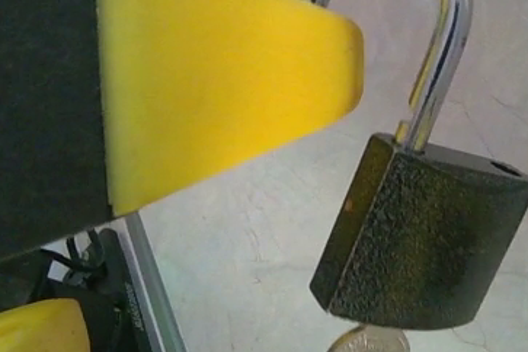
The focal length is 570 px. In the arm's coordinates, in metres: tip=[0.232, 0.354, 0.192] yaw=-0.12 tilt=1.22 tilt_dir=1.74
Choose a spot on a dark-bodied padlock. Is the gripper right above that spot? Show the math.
Dark-bodied padlock: pixel (432, 213)
Where the gripper would land: (354, 343)
Offset right in the picture ~ 0.024 m
Offset up in the picture ~ 0.012 m
Picture right, in the arm's axes = (cos(yaw), sin(yaw)) = (cos(-0.12), sin(-0.12)) = (0.993, -0.120)
Picture up, in the arm's axes = (-sin(yaw), cos(yaw)) = (0.120, 0.993)
Move = offset right * picture right + offset up * picture up = 0.024 * (0.993, -0.120) + 0.012 * (0.120, 0.993) = (0.025, 0.009) m
Goal = tip + move = (0.232, 0.354) + (0.025, 0.009) = (0.257, 0.363) m
Length of the move = sqrt(0.025**2 + 0.009**2) = 0.027 m
Lined up (within 0.02 m)? 0.027 >= 0.02, so no
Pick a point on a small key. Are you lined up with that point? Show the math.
Small key: pixel (374, 349)
Where the gripper would land: (354, 343)
Offset right in the picture ~ 0.003 m
Offset up in the picture ~ -0.002 m
Picture right, in the arm's axes = (cos(yaw), sin(yaw)) = (cos(-0.12), sin(-0.12)) = (0.993, -0.120)
Picture up, in the arm's axes = (-sin(yaw), cos(yaw)) = (0.120, 0.993)
Move = offset right * picture right + offset up * picture up = 0.003 * (0.993, -0.120) + (-0.002) * (0.120, 0.993) = (0.003, -0.002) m
Goal = tip + move = (0.232, 0.354) + (0.003, -0.002) = (0.235, 0.352) m
Length of the move = sqrt(0.003**2 + (-0.002)**2) = 0.004 m
Lined up (within 0.02 m)? 0.004 < 0.02, so yes
